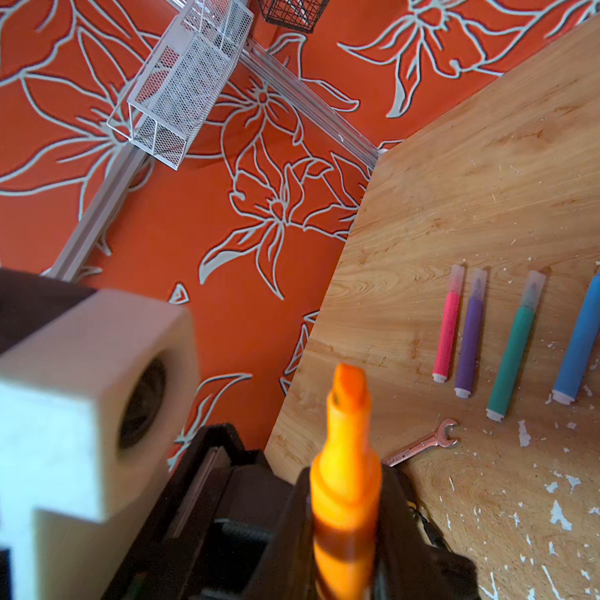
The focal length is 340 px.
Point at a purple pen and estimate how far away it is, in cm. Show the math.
Location: (469, 333)
Edges: (462, 398), (482, 269)
Size in pixels = sqrt((482 - 462)^2 + (398 - 269)^2) = 131 px
Real size: about 13.5 cm
Distance from the camera = focal length * real size / size in pixels = 340 * 13.5 / 131 = 35.0 cm
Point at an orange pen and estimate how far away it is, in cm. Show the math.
Location: (345, 468)
Edges: (310, 482), (381, 482)
Size in pixels = 381 - 310 = 71 px
Real size: about 1.5 cm
Distance from the camera = focal length * real size / size in pixels = 340 * 1.5 / 71 = 7.2 cm
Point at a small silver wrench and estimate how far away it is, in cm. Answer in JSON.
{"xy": [423, 444], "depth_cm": 34.9}
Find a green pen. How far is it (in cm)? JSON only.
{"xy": [514, 348], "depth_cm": 30.1}
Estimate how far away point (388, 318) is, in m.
0.500
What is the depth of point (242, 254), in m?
0.689
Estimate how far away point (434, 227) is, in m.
0.501
